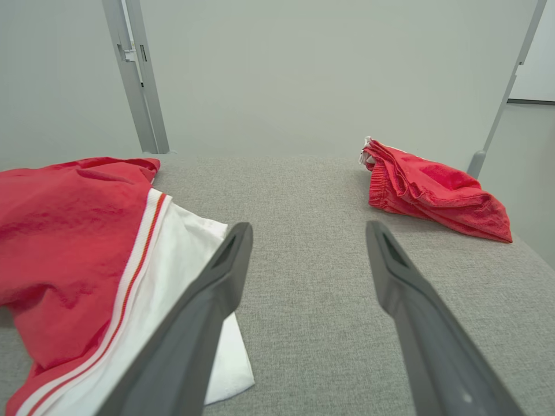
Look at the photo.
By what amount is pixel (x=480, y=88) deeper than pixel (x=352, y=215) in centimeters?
43.4
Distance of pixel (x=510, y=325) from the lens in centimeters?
20.8
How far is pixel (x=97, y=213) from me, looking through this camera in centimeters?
20.5
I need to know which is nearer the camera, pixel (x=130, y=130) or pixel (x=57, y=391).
pixel (x=57, y=391)
